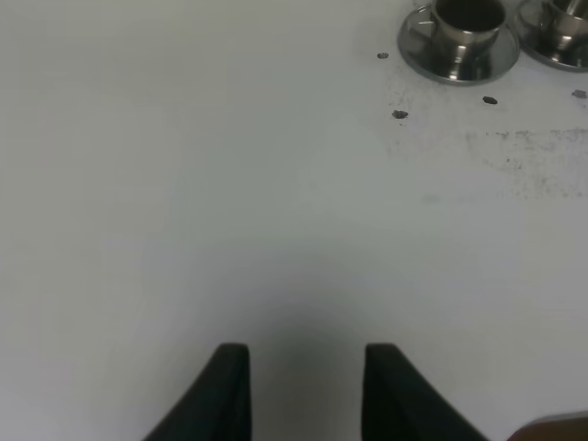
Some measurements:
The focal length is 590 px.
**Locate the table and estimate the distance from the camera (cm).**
(173,177), 41 cm

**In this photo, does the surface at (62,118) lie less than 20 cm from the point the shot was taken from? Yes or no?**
No.

